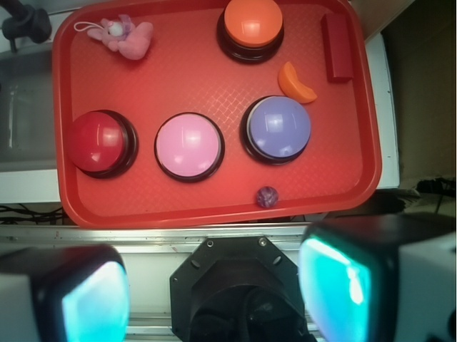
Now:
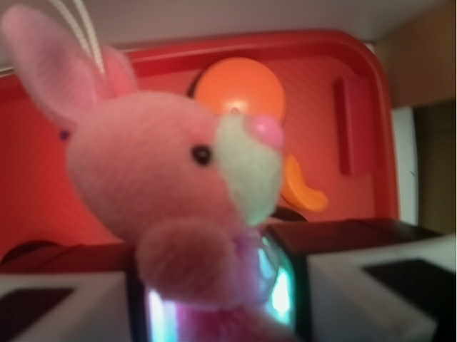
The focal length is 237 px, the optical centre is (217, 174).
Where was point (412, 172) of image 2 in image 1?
[389, 91]
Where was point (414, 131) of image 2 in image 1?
[387, 60]
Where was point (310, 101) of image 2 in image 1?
[304, 31]
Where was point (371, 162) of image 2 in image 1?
[350, 73]
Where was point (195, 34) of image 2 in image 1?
out of view
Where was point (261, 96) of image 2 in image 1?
[267, 14]
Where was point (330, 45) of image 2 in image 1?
out of view
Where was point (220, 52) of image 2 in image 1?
out of view
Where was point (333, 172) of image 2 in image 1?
[321, 80]
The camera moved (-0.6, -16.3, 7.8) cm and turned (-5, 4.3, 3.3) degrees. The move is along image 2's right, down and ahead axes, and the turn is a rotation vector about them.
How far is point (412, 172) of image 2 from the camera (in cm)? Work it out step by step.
Match in image 1: (389, 91)
Lens distortion: too large to triangulate
Depth by eye ≈ 25.4 cm
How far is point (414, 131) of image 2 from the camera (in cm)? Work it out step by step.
Match in image 1: (387, 60)
Lens distortion: too large to triangulate
Depth by eye ≈ 25.0 cm
